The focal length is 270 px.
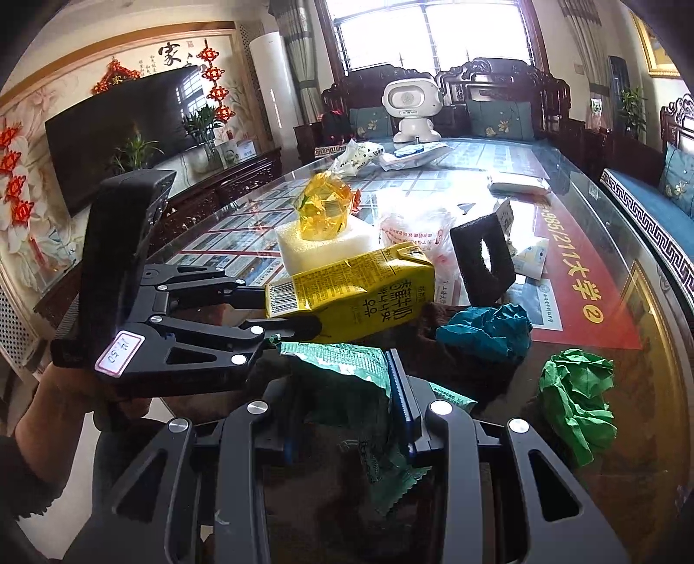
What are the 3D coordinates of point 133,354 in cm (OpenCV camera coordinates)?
(-10.1, 3.0, 9.5)

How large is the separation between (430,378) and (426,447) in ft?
0.363

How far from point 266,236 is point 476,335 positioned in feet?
1.227

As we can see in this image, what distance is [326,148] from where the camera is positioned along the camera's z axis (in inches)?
73.34

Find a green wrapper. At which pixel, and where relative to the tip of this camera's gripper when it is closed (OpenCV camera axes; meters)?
[347, 391], offset (0.000, 0.002, -0.031)

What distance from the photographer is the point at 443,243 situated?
0.626 feet

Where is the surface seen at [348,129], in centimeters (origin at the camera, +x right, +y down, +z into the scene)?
(3.1, -141.4, 202.3)

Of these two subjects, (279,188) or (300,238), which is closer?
(300,238)

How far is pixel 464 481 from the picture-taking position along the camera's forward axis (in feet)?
0.156

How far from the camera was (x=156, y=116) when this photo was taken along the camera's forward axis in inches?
54.56

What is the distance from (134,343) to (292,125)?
2735 mm

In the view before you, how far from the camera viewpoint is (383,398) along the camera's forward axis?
9.4 cm

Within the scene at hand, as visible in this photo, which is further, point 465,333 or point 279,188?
point 279,188

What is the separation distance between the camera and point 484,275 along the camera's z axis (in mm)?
184

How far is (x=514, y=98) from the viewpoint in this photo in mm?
1313

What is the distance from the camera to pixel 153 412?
0.174 meters

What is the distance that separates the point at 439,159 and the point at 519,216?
443 mm
